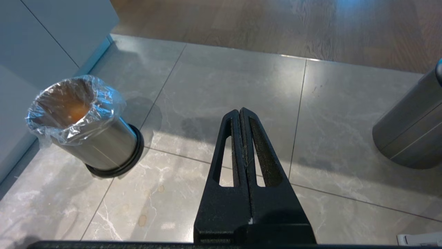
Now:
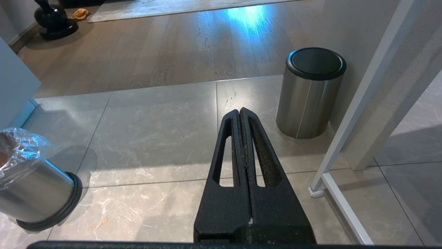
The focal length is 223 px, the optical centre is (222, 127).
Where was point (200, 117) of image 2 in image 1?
[278, 101]
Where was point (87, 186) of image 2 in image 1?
[149, 147]
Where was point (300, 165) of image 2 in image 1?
[392, 199]
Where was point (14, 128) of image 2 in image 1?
[93, 77]
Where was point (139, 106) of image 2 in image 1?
[212, 69]
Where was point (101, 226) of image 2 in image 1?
[157, 193]
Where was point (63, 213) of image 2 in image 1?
[124, 168]
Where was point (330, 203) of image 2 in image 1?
out of view
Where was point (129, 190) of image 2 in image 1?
[188, 164]
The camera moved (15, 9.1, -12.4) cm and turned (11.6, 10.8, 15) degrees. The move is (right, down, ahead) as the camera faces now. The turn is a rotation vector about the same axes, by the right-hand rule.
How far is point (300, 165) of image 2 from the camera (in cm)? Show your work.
In image 1: (392, 199)
Lens distortion: small
Without the rotation = (392, 199) rotated by (-11.6, -10.8, -15) degrees = (359, 200)
Shift in x = 359 − 300 = 59 px
Pixels from centre = 359 − 222 = 137 px
Depth = (focal length × move right − pixels from centre × move ahead) / shift = (223 × 15 − 137 × (-12.4)) / 59 = (3345 − (-1698.8)) / 59 = 5043.8 / 59 = 85.5 cm
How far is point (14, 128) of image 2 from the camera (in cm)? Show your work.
In image 1: (93, 77)
Lens distortion: small
Without the rotation = (93, 77) rotated by (-11.6, -10.8, -15) degrees = (27, 164)
Shift in y = 164 − 128 = 36 px
Pixels from centre = 164 − 127 = 37 px
Depth = (focal length × move down − pixels from centre × move ahead) / shift = (223 × 9.1 − 37 × (-12.4)) / 36 = (2029.3 − (-458.8)) / 36 = 2488.1 / 36 = 69.1 cm
